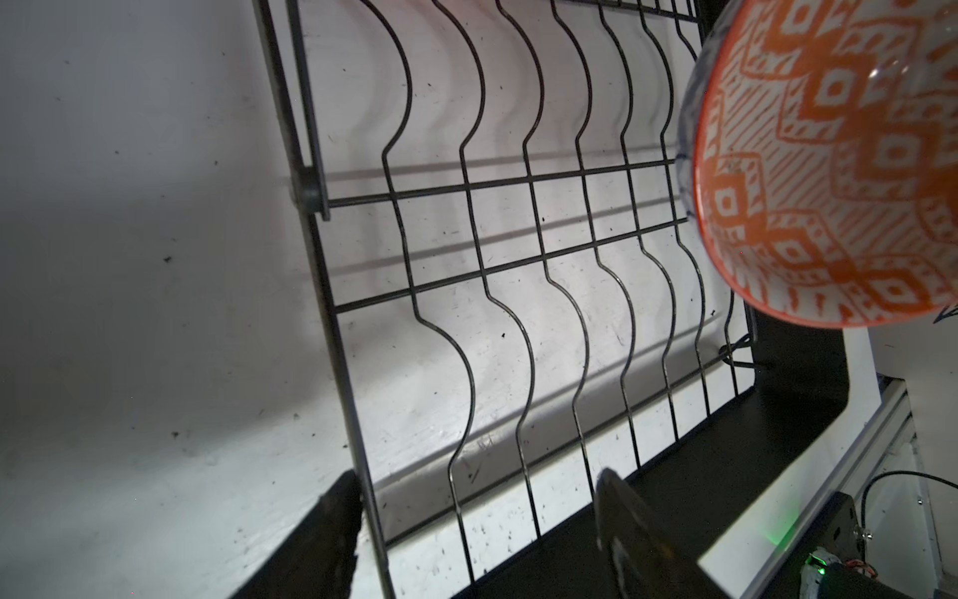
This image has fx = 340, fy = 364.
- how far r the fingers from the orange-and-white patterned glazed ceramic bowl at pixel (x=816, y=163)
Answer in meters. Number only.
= 0.165
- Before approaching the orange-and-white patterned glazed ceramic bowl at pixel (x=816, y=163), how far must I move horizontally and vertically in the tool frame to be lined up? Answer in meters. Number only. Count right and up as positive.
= [0.131, 0.071]
